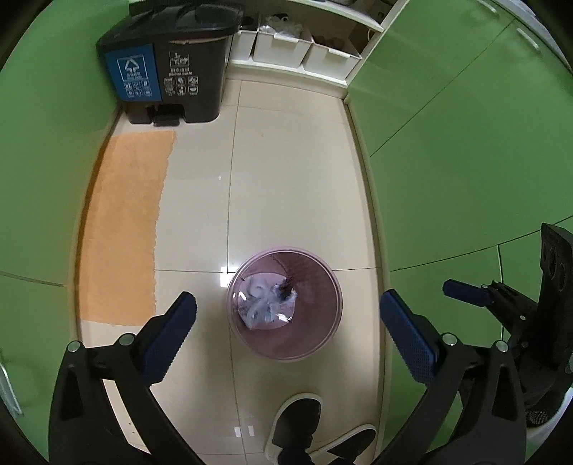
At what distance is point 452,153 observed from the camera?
371mm

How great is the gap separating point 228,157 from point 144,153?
28.5 cm

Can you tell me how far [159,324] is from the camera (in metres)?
0.076

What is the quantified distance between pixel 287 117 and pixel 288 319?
683 millimetres

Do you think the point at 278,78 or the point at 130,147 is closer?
the point at 130,147

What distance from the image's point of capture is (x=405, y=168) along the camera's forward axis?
53.3 centimetres

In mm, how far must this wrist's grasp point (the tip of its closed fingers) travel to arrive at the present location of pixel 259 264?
311

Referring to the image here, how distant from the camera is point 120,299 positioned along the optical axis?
1.458 feet

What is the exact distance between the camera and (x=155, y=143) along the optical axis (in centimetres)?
58.4

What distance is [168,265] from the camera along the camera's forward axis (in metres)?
0.510

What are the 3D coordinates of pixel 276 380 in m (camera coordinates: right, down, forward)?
(-0.027, 0.404, 0.500)

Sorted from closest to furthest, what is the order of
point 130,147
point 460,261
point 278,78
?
point 460,261 < point 130,147 < point 278,78

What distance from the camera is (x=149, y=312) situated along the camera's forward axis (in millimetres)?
463

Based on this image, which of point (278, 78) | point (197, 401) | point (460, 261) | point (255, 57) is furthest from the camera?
point (278, 78)

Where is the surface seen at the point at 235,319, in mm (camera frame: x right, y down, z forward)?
(-88, 151, 352)

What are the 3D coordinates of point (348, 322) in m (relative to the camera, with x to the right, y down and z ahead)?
(0.186, 0.268, 0.597)

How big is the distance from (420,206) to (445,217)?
9.0 cm

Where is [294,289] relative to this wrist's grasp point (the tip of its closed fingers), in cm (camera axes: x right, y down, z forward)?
(2.0, 10.5, 39.4)

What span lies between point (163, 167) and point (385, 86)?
76.4cm

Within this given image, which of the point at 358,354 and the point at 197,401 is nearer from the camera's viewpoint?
the point at 197,401

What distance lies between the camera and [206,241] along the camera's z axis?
0.554 meters

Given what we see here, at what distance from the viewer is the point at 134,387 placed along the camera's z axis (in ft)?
0.137

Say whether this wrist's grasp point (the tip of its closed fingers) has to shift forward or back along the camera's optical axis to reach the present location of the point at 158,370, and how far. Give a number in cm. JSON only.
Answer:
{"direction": "back", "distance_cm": 6.8}

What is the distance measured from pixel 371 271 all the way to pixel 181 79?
0.816 metres

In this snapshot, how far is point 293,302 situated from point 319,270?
14.7 cm

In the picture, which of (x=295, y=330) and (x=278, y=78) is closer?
(x=295, y=330)

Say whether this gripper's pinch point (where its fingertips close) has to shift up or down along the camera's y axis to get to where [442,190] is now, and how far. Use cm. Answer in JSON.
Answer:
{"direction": "up", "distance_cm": 13.1}
